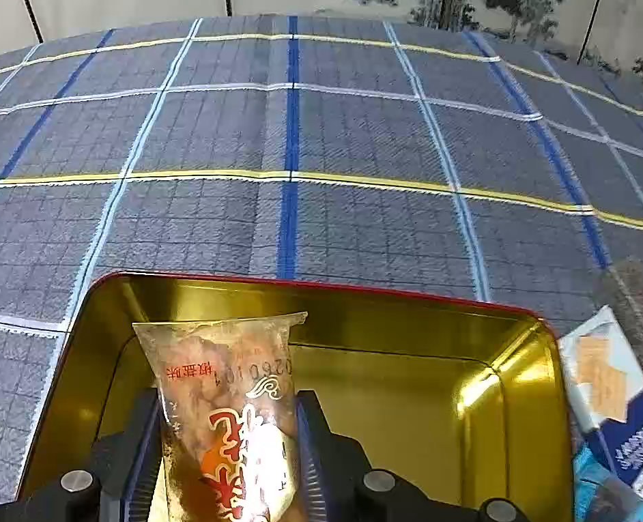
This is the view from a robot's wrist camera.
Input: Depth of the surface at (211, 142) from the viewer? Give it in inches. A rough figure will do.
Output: 11in
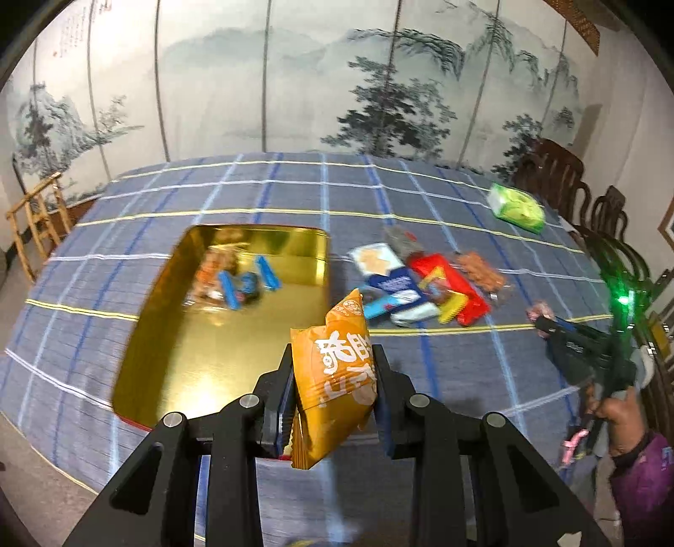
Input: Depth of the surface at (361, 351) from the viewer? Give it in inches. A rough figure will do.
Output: 4in
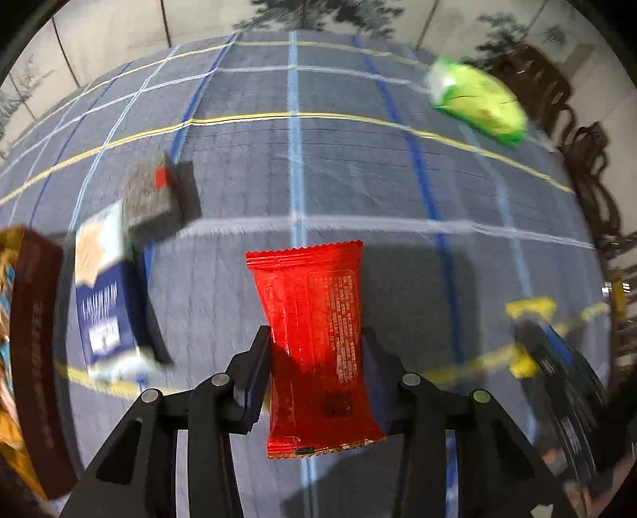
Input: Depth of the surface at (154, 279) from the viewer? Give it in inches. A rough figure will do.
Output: 5in
